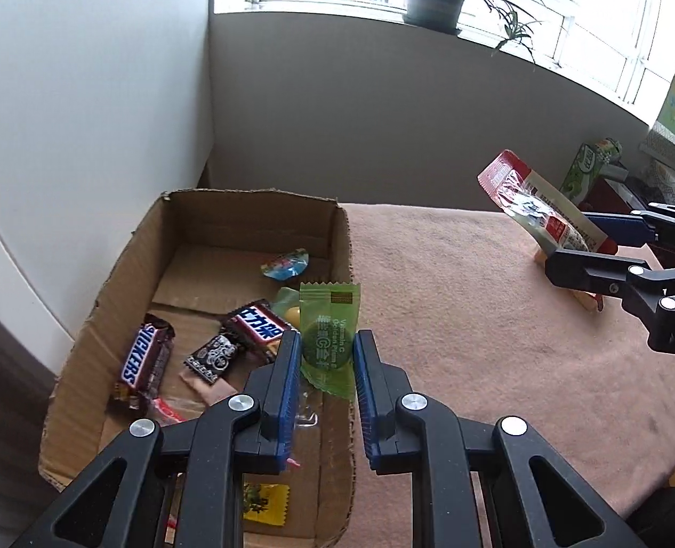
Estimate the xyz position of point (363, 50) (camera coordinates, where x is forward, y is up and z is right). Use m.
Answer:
(0.595, 0.485, 0.062)

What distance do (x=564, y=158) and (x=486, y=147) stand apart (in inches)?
13.64

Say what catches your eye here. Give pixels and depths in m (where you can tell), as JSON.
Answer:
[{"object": "yellow packet", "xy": [267, 504], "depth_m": 0.161}, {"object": "pink tablecloth", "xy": [493, 328], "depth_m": 0.286}, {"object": "blue wrapped sweet", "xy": [286, 267], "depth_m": 0.270}, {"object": "green candy wrapper", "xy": [328, 333], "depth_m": 0.120}, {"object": "cardboard box", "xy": [342, 269]}, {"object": "black patterned packet", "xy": [214, 354], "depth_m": 0.222}]

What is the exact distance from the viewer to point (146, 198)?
352mm

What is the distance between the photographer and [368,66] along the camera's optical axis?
624mm

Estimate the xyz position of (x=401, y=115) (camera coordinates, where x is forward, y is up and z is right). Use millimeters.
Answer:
(723, 384, 158)

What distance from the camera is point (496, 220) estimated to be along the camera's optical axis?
40.2cm

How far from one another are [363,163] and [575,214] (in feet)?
2.324

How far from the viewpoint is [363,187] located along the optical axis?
2.851 ft

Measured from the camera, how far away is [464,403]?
9.09 inches

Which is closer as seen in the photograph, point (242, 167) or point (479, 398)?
point (479, 398)

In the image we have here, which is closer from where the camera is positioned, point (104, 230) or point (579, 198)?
point (104, 230)

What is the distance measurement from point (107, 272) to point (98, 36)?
0.227 meters

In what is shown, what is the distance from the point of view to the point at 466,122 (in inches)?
29.51

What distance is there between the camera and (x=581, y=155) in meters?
0.824

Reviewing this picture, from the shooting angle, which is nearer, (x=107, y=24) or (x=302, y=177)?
(x=107, y=24)

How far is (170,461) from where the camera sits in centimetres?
6.1

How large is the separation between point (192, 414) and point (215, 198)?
0.183 m
